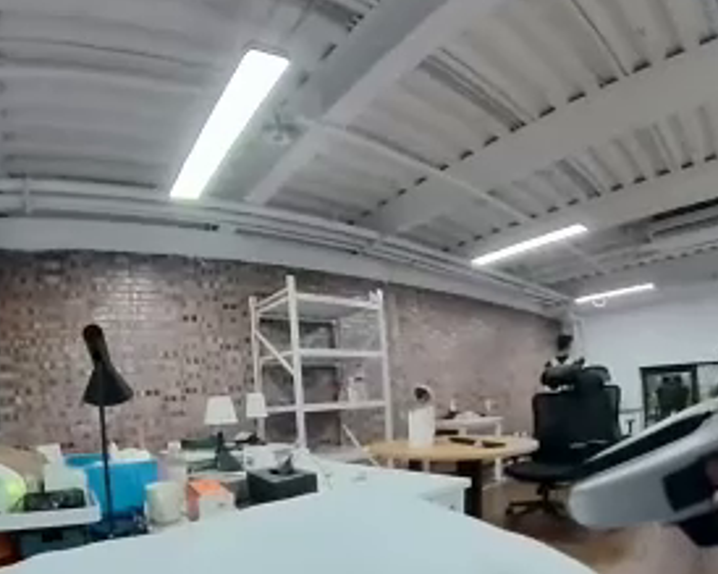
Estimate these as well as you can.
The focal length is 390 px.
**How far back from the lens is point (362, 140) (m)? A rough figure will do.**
2.65m

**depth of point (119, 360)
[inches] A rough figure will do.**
101in

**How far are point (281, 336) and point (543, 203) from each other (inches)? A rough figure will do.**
128in

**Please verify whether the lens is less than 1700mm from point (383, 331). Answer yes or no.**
no

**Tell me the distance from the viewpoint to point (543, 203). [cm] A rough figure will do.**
465cm

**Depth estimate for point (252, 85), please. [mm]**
1704mm

